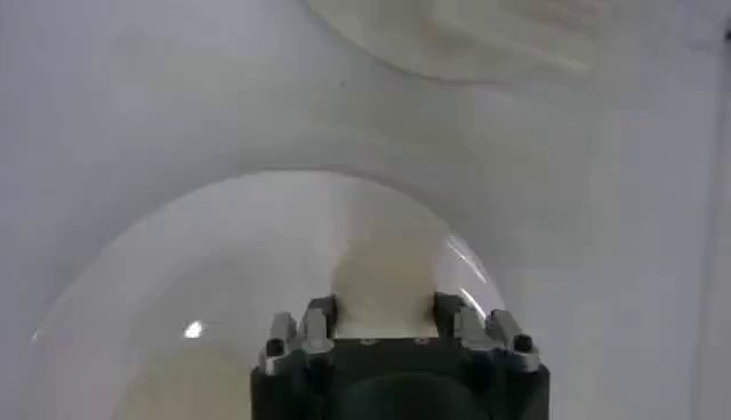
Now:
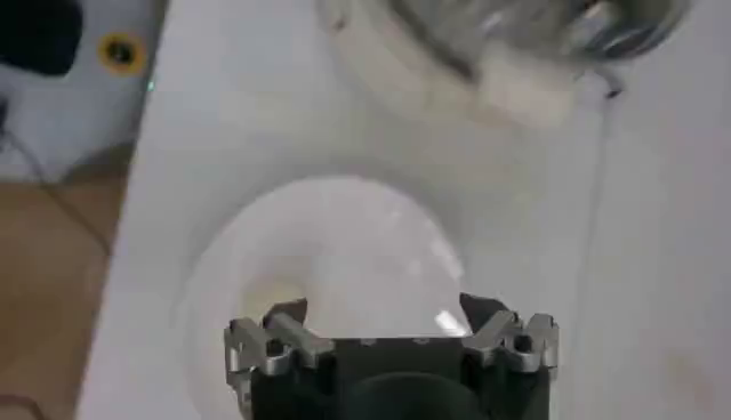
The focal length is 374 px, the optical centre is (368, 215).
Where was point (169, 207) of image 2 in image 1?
[9, 231]
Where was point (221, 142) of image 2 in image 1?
[99, 122]
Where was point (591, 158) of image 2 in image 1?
[709, 128]
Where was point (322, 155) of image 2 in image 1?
[272, 138]
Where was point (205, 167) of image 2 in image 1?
[72, 164]
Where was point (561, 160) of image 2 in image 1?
[661, 133]
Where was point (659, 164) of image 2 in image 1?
out of view
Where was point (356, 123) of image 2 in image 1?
[329, 86]
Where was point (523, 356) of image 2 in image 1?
on the gripper
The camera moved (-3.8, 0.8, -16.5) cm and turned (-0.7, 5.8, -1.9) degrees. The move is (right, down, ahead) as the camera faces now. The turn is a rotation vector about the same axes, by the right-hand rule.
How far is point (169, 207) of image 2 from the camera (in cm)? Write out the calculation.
Same point in image 1: (9, 231)
Lens distortion: small
With the camera's turn undone = (9, 231) rotated by (0.7, -5.8, 1.9) degrees = (-72, 214)
Parallax in x = -72 - 169 = -241 px
Pixels from centre = -72 - 368 = -440 px
Depth = (focal length * move right - pixels from centre * move ahead) / parallax = (374 * (-3.8) - (-440) * (-16.5)) / (-241) = (-1421.2 - 7260) / (-241) = -8681.2 / (-241) = 36.0 cm
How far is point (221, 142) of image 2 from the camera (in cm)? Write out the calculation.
Same point in image 1: (99, 122)
Lens distortion: small
With the camera's turn undone = (99, 122) rotated by (0.7, -5.8, 1.9) degrees = (39, 99)
Parallax in x = 39 - 221 = -182 px
Pixels from centre = 39 - 368 = -329 px
Depth = (focal length * move right - pixels from centre * move ahead) / parallax = (374 * (-3.8) - (-329) * (-16.5)) / (-182) = (-1421.2 - 5428.5) / (-182) = -6849.7 / (-182) = 37.6 cm
